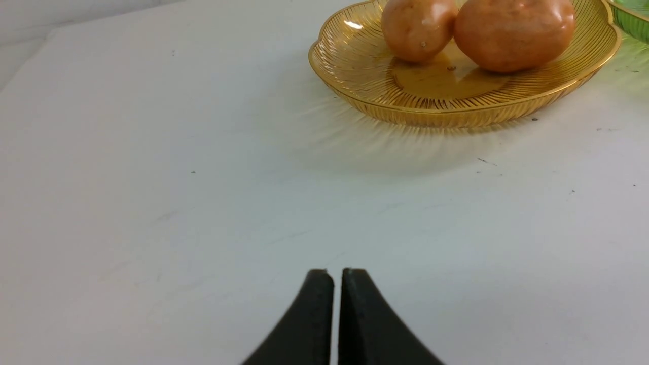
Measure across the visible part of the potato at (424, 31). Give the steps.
Actual size ≈ 6.1 cm
Edge pixels: (383, 31), (452, 31)
Size in pixels = 452 - 383 = 69 px
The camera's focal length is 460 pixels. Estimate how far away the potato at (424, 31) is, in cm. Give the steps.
Distance = focal length · actual size / size in pixels = 460 · 6.1 / 69 = 40.7 cm
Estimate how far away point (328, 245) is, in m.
0.300
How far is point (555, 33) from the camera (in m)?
0.355
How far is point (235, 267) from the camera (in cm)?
29.9
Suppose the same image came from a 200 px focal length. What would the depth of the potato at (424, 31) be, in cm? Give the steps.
Distance = focal length · actual size / size in pixels = 200 · 6.1 / 69 = 17.7 cm
